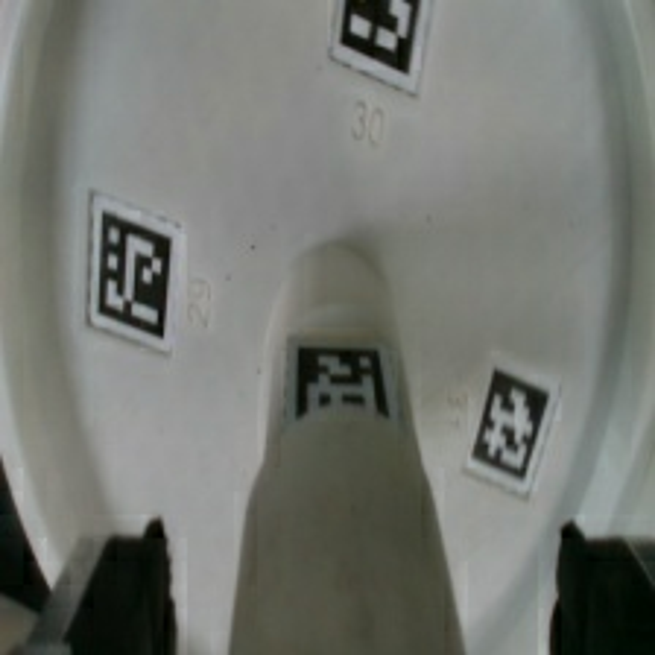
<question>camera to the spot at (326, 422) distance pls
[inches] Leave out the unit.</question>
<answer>3.4</answer>
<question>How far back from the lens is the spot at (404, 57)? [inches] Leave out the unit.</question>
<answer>5.1</answer>
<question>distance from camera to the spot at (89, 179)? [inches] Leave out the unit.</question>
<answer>5.3</answer>
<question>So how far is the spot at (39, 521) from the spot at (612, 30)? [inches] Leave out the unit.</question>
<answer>7.4</answer>
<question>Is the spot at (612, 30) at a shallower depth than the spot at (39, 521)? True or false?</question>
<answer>True</answer>
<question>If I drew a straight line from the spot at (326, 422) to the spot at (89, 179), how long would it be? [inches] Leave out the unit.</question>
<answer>3.5</answer>
